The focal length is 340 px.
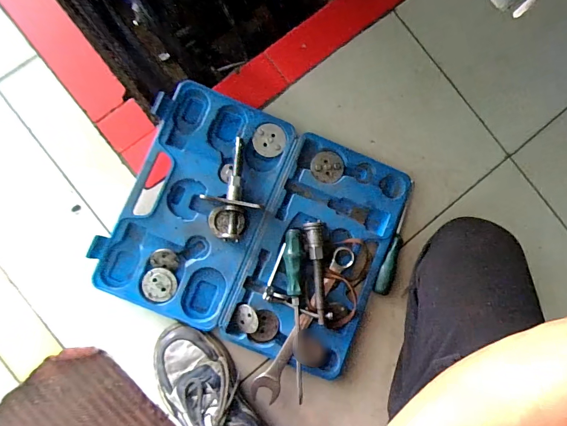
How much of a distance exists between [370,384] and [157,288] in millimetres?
367

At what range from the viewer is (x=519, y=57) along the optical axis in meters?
0.587

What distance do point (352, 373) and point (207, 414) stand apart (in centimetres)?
23.5

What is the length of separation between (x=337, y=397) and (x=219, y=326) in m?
0.223

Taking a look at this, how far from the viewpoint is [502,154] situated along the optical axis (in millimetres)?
580

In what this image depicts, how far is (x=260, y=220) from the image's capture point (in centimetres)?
51.9

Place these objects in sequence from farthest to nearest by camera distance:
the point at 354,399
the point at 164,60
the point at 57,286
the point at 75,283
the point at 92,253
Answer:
the point at 164,60 → the point at 75,283 → the point at 57,286 → the point at 354,399 → the point at 92,253

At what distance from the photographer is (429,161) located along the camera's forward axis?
1.873 ft

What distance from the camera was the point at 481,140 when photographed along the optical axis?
582mm

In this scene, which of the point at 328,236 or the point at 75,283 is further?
the point at 75,283

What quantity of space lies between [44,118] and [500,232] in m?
0.716

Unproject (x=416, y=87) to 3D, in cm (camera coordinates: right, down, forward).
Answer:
(22.9, -21.6, 58.1)

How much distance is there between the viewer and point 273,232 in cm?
52.2

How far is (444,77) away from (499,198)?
0.227 meters

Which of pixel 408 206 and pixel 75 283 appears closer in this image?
pixel 408 206

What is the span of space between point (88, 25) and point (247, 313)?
704 mm

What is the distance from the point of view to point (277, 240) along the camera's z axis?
1.710 feet

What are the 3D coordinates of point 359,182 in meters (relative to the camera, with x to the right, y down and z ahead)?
(0.121, -0.049, 0.538)

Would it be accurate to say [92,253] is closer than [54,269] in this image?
Yes

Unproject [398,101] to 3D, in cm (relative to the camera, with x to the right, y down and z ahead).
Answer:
(19.7, -19.0, 57.8)

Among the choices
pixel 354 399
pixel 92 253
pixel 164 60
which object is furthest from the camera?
pixel 164 60

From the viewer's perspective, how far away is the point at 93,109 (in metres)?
0.530

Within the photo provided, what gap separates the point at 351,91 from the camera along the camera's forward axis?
56.4cm
